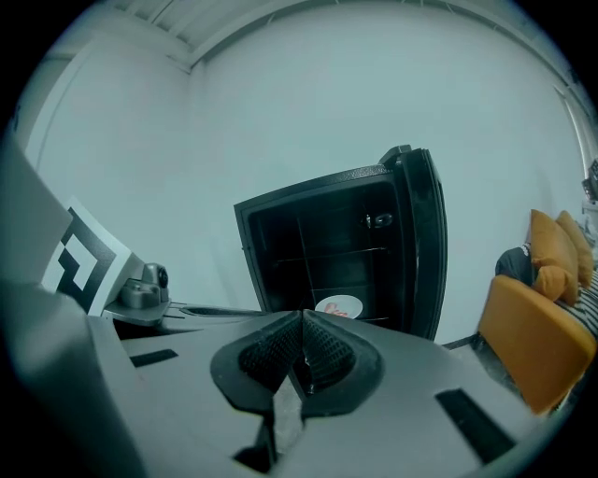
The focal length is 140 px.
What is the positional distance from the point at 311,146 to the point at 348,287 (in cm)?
65.4

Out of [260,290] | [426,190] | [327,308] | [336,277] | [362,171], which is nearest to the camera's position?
[426,190]

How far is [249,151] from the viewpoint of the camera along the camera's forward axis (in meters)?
0.642

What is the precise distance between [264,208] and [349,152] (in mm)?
457

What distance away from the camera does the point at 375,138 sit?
47.7 centimetres

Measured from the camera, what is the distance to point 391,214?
26.4 cm

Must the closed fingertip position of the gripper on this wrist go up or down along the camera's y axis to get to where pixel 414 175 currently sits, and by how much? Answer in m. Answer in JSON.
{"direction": "up", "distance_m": 0.153}

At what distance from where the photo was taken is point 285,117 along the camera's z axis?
1.848 ft

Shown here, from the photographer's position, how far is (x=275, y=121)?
22.85 inches

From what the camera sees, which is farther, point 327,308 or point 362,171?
point 327,308

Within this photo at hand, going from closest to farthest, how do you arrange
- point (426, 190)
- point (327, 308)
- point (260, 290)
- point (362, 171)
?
point (426, 190) < point (362, 171) < point (260, 290) < point (327, 308)

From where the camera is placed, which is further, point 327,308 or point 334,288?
point 334,288

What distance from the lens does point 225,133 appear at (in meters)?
0.665

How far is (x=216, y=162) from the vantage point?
0.710 metres

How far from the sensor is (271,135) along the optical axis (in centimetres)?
59.8

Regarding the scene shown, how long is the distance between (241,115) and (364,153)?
0.711 meters

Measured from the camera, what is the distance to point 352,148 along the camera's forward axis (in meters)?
0.513

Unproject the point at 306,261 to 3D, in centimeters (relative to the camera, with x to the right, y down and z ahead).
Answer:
(3.0, 10.6, 63.9)

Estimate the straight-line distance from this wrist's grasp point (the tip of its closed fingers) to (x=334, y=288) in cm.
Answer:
57.2

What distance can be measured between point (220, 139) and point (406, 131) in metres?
0.972

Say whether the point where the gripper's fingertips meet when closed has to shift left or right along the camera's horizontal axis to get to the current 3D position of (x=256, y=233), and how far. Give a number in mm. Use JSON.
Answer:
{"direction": "left", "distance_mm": 107}

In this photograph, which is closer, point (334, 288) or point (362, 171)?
point (362, 171)

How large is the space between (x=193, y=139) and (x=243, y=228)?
996mm

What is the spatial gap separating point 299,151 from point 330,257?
0.493 m

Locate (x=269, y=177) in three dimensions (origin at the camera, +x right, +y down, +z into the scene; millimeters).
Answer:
(-148, -292, 637)

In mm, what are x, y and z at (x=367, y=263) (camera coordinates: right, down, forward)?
(285, 107, 562)

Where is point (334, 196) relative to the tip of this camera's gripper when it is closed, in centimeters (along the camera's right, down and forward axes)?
(8.1, -14.4, 18.5)
